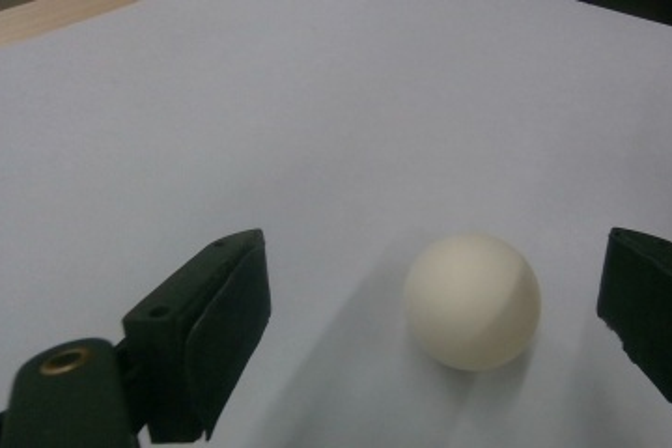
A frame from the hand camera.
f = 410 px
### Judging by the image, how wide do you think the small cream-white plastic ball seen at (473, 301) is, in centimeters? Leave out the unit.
3.9

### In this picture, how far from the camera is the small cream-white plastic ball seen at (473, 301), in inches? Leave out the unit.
4.2

